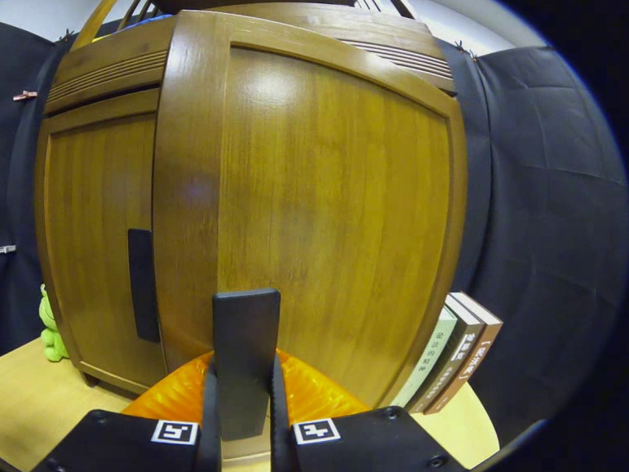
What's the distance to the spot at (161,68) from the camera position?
20.2cm
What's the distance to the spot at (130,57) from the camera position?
19.0cm
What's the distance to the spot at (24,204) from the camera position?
44.8cm
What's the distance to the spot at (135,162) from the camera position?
21.9cm
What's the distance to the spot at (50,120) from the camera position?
18.3cm
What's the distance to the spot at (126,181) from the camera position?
22.2cm
